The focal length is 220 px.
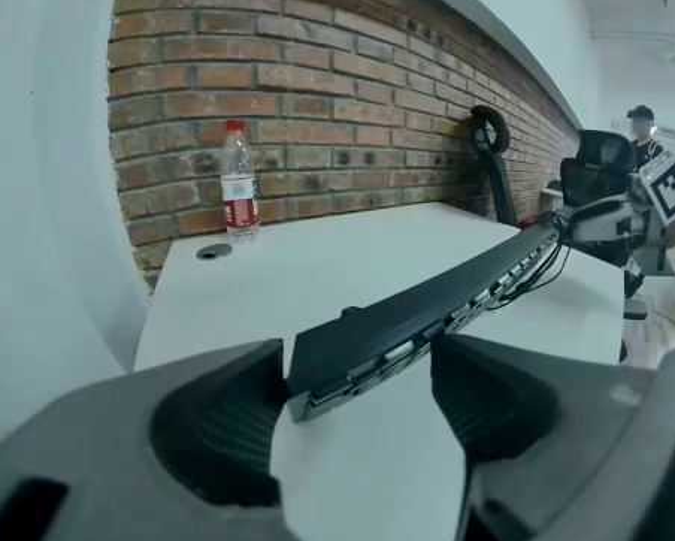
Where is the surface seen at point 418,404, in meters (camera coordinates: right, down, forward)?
(0.065, 0.113, 0.173)

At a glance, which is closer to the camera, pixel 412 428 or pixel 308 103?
pixel 412 428

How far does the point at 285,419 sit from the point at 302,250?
0.930 feet

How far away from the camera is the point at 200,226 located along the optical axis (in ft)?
1.449

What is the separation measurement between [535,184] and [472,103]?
1.070 meters

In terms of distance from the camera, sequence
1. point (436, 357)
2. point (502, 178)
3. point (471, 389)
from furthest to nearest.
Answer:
point (502, 178)
point (436, 357)
point (471, 389)

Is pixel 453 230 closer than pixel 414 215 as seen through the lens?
Yes

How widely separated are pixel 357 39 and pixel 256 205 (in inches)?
18.70

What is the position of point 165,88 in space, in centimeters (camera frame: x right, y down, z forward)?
(-33.2, -31.9, 28.1)

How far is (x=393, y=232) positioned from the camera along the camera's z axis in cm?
48.3

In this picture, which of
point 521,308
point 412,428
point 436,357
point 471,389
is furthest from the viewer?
point 521,308

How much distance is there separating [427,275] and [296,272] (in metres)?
0.200

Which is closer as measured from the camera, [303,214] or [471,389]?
[471,389]

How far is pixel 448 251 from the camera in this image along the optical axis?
397 mm

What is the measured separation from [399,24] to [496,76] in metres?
0.592

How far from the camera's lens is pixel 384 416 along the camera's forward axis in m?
0.167

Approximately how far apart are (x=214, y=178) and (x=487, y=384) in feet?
1.670

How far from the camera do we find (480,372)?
0.060m

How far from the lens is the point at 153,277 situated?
439 millimetres

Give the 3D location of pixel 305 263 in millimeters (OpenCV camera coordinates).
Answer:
(-52, -10, 363)

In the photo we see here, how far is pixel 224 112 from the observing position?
35.4cm

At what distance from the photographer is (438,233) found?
47.5cm

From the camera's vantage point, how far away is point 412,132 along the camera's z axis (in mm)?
568
